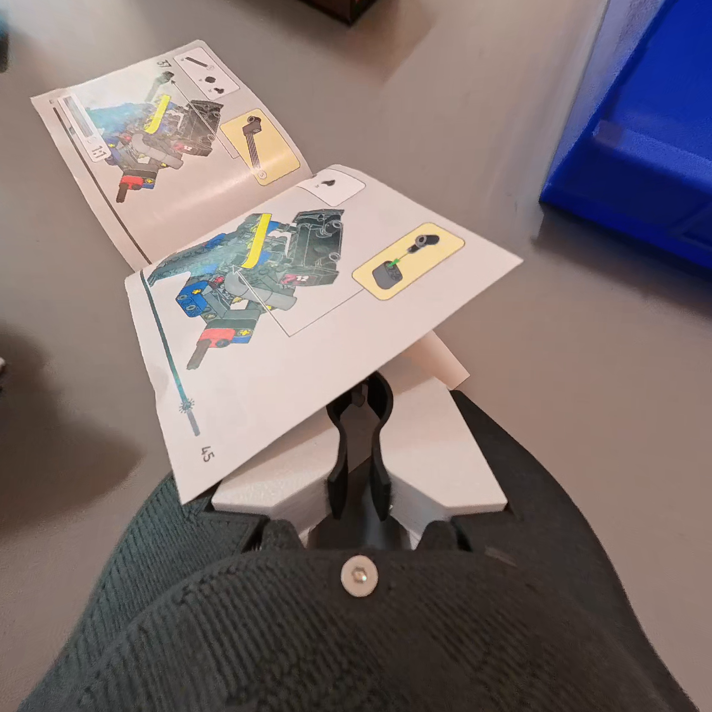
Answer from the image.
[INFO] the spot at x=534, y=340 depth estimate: 0.160m
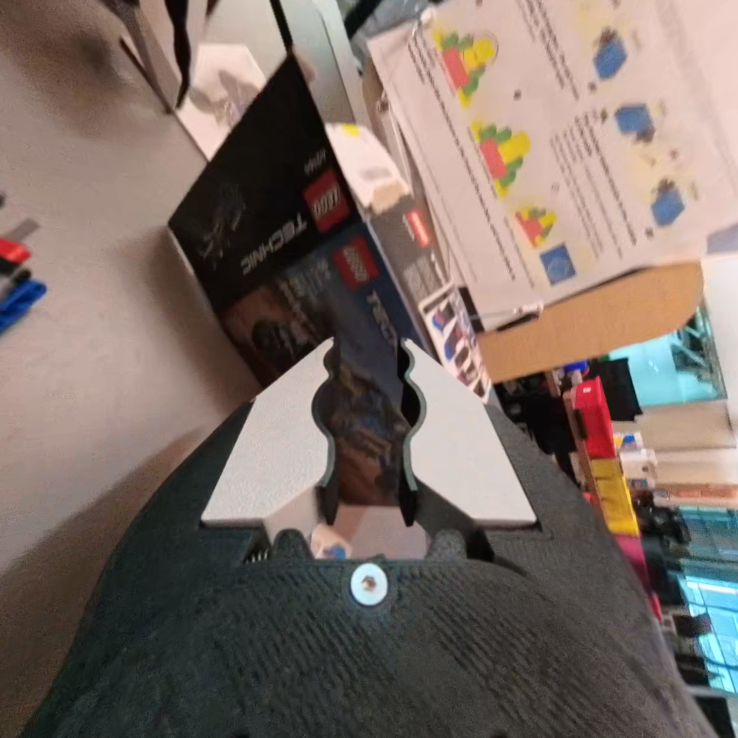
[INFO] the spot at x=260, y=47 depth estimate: 0.322m
